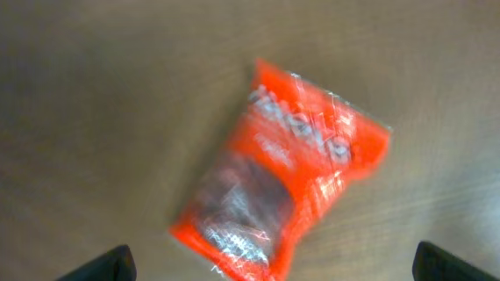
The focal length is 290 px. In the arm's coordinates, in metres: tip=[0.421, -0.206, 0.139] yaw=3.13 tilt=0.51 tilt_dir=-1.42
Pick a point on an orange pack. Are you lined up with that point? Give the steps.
Orange pack: at (305, 145)
Spot straight below the gripper: (289, 210)
Gap right in the picture ≈ 0.011 m
Gap up in the picture ≈ 0.050 m
Picture right, in the arm's axes = (cos(yaw), sin(yaw)) = (cos(3.13), sin(3.13)) = (-1.000, 0.012)
Picture up, in the arm's axes = (-sin(yaw), cos(yaw)) = (-0.012, -1.000)
Move = gap right × picture right + gap up × picture up = 0.011 × (-1.000, 0.012) + 0.050 × (-0.012, -1.000) = (-0.012, -0.050) m
New position = tip + move = (0.421, -0.206) + (-0.012, -0.050) = (0.409, -0.256) m
Length of the move = √((-0.012)² + (-0.050)²) = 0.051 m
Lined up (within 0.02 m)? 0.051 ≥ 0.02, so no
